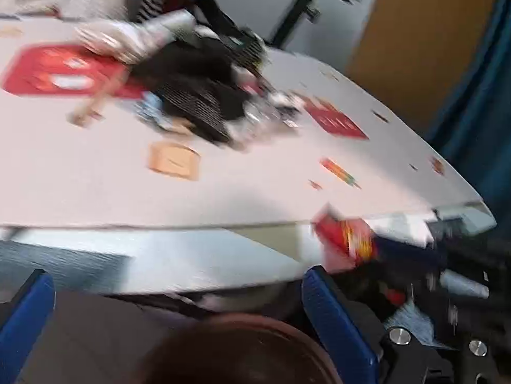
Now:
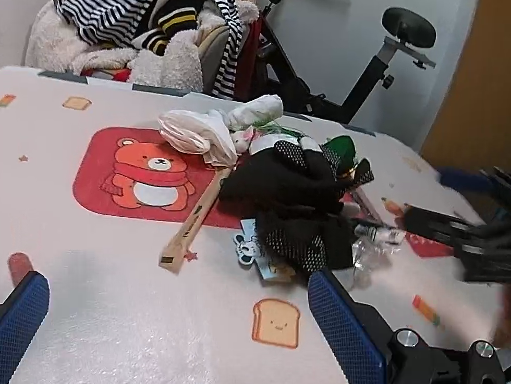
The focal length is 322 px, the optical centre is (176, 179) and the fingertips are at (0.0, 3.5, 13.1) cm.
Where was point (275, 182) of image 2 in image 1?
[173, 59]
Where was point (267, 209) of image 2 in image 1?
[168, 83]
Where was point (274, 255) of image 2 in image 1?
[171, 112]
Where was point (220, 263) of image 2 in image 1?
[124, 121]
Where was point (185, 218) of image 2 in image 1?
[96, 94]
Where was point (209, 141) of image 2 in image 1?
[120, 42]
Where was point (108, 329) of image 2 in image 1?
[20, 167]
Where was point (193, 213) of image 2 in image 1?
[103, 90]
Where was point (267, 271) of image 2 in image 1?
[165, 123]
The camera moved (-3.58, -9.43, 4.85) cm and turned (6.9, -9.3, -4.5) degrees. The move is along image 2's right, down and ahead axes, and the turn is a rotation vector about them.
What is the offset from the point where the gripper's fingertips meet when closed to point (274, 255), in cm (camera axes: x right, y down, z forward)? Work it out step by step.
Match in image 1: (171, 112)
Lens distortion: small
Without the rotation = (171, 112) rotated by (-6.9, 9.3, 4.5) degrees = (227, 153)
Shift in y = 153 - 255 = -102 px
Pixels from centre = 153 - 179 = -26 px
Depth = (focal length * move down - pixels from centre * move ahead) / shift = (322 * (-9.43) - (-26) * 4.85) / (-102) = (-3036.46 - (-126.1)) / (-102) = -2910.36 / (-102) = 28.5 cm
Right of the camera: about 9.1 cm
Down from the camera: about 7.1 cm
From the fingertips = (right, down, depth) - fingertips = (9.1, 7.1, 28.5) - (0.0, 3.5, 13.1) = (9.1, 3.6, 15.4) cm
If I closed now, would that point be between the fingertips? no
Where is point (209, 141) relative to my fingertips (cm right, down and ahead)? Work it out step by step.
Match in image 1: (120, 42)
Lens distortion: too large to triangulate
Depth: about 38.2 cm
Right of the camera = (x - centre x) * depth / focal length = (209 - 176) * 38.2 / 322 = 3.9 cm
Down from the camera = (y - centre y) * depth / focal length = (141 - 179) * 38.2 / 322 = -4.5 cm
From the fingertips = (right, down, depth) - fingertips = (3.9, -4.5, 38.2) - (0.0, 3.5, 13.1) = (3.9, -8.0, 25.1) cm
If I closed now, would that point be between the fingertips? no
